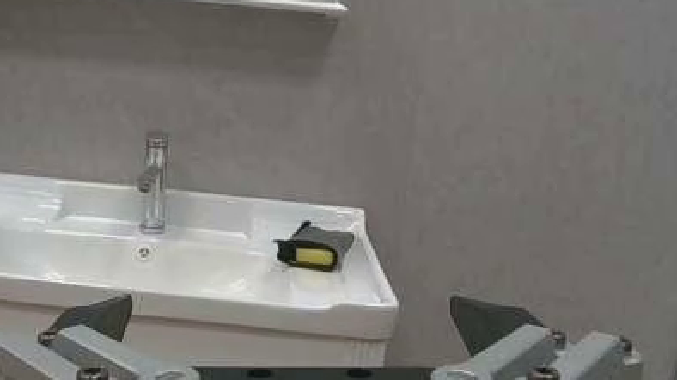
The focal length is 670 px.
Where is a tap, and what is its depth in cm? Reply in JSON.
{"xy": [152, 183], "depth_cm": 118.0}
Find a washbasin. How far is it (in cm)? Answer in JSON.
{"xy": [59, 243], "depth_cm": 124.2}
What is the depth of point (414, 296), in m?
1.375
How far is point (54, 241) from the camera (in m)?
1.241
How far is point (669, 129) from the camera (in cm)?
131.3
